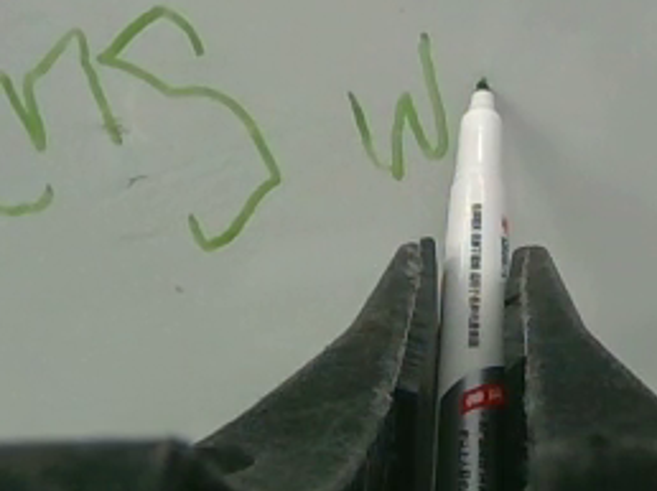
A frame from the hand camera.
Q1. Work out how far the point at (564, 141) is from the camera's viewpoint. Measure in cm. No need to be exact. Leave out the unit.
A1. 19

Q2. Quick one: depth of the point at (627, 324)? Measure in cm. No need to be exact. Leave out the unit.
A2. 21

Q3. I want to know how far the point at (146, 153) is from the camera. Measure in cm. No need to be exact. Leave out the unit.
A3. 21

Q4. Which one is closer up, the point at (192, 232) or the point at (401, 410)?
A4. point at (401, 410)

Q5. Let me know the depth of the point at (322, 273). Measure in cm. No need to be exact. Leave out the unit.
A5. 22

Q6. depth from camera for the point at (579, 156)
Measure in cm. No need to be exact. Leave out the unit.
A6. 19

